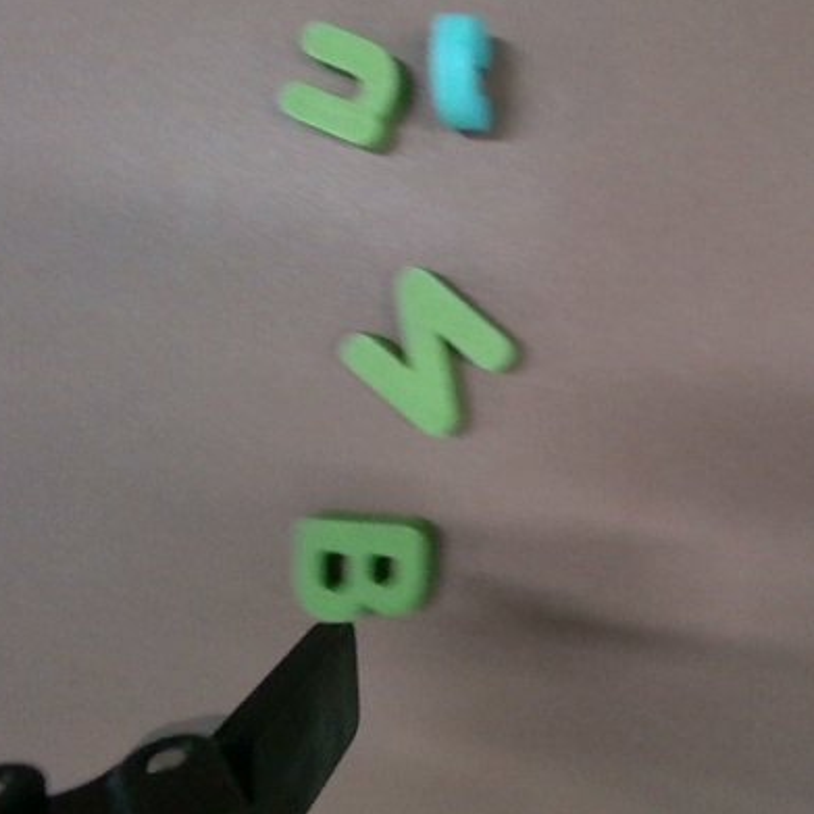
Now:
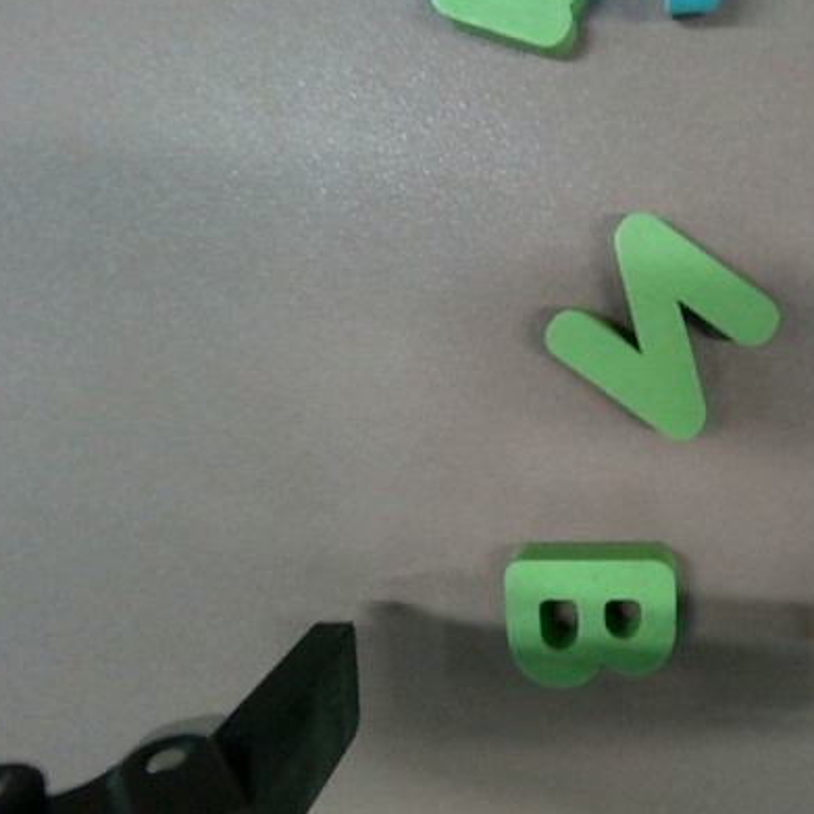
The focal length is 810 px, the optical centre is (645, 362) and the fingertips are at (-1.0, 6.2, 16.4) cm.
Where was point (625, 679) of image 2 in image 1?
[385, 617]
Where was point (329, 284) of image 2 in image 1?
[187, 298]
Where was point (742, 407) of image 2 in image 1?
[486, 417]
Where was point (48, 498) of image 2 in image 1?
out of view
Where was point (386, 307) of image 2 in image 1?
[227, 319]
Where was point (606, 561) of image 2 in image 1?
[373, 524]
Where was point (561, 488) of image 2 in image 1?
[344, 463]
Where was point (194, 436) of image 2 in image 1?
[69, 404]
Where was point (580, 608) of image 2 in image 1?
[349, 559]
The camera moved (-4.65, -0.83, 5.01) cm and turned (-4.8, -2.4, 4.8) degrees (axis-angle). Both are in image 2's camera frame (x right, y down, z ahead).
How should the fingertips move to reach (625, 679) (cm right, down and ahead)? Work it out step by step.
Same point in image 1: (385, 617)
Lens distortion: small
Without the rotation = (385, 617) rotated by (4.8, 2.4, -4.8) degrees = (446, 560)
Disparity in x = 446 - 625 = -179 px
Pixels from centre = 446 - 645 = -199 px
Depth = (focal length × move right - pixels from centre × move ahead) / disparity = (810 × (-4.65) - (-199) × 5.01) / (-179) = (-3766.5 - (-996.99)) / (-179) = -2769.51 / (-179) = 15.5 cm
Right of the camera = (x - centre x) × depth / focal length = (625 - 645) × 15.5 / 810 = -0.4 cm
Down from the camera = (y - centre y) × depth / focal length = (679 - 362) × 15.5 / 810 = 6.1 cm
From the fingertips = (right, down, depth) - fingertips = (-0.4, 6.1, 15.5) - (-1.0, 6.2, 16.4) = (0.6, -0.1, -0.9) cm
Between the fingers? yes
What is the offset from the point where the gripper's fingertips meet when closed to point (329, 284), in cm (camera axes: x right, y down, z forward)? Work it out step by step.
Same point in image 1: (187, 298)
Lens distortion: small
Without the rotation = (187, 298) rotated by (4.8, 2.4, -4.8) degrees = (221, 268)
Disparity in x = 221 - 329 = -108 px
Pixels from centre = 221 - 645 = -424 px
Depth = (focal length × move right - pixels from centre × move ahead) / disparity = (810 × (-4.65) - (-424) × 5.01) / (-108) = (-3766.5 - (-2124.24)) / (-108) = -1642.26 / (-108) = 15.2 cm
Right of the camera = (x - centre x) × depth / focal length = (329 - 645) × 15.2 / 810 = -5.9 cm
Down from the camera = (y - centre y) × depth / focal length = (284 - 362) × 15.2 / 810 = -1.5 cm
From the fingertips = (right, down, depth) - fingertips = (-5.9, -1.5, 15.2) - (-1.0, 6.2, 16.4) = (-4.9, -7.7, -1.2) cm
Between the fingers? no
